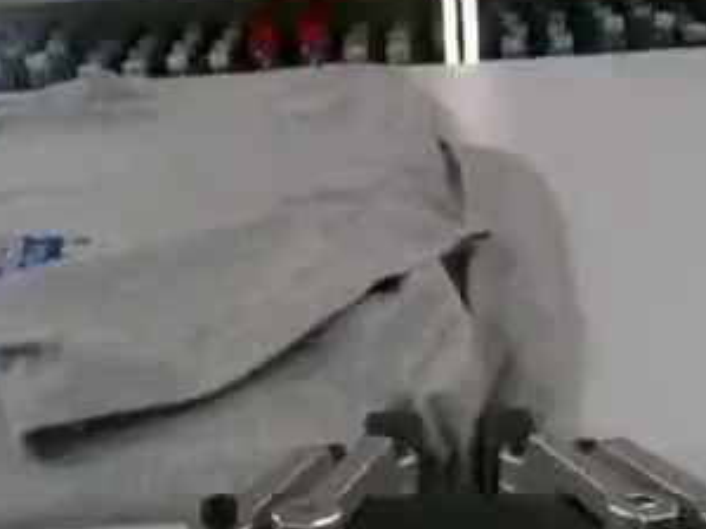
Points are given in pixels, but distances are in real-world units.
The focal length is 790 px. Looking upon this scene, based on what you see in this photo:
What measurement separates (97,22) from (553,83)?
47.24 inches

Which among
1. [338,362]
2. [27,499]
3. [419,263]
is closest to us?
[27,499]

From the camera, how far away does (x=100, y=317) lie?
281 millimetres

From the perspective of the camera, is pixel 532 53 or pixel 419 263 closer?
pixel 419 263

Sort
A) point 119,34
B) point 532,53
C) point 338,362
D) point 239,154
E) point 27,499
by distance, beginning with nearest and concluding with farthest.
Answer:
point 27,499
point 338,362
point 239,154
point 532,53
point 119,34

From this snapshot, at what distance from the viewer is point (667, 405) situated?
229 mm

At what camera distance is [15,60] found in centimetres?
132.6

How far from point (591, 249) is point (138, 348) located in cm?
17.4

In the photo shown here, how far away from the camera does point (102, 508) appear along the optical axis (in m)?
0.220

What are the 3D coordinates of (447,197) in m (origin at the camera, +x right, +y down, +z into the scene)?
(0.042, -0.030, 0.345)

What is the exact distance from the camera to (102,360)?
25.5 cm

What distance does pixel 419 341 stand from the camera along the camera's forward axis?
0.814 ft

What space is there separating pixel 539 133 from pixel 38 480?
0.284 meters

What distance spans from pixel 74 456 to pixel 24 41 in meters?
1.334

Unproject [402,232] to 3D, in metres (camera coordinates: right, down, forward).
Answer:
(0.020, -0.012, 0.306)

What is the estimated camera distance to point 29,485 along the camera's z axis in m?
0.227

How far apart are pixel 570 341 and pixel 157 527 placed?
0.140 m

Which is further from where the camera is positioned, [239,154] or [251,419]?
[239,154]

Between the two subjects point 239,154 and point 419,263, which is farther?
point 239,154

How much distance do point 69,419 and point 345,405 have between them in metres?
0.081

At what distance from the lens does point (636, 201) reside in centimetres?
33.4

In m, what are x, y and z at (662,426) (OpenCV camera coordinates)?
(0.091, 0.047, 0.222)

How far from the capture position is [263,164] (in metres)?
0.403
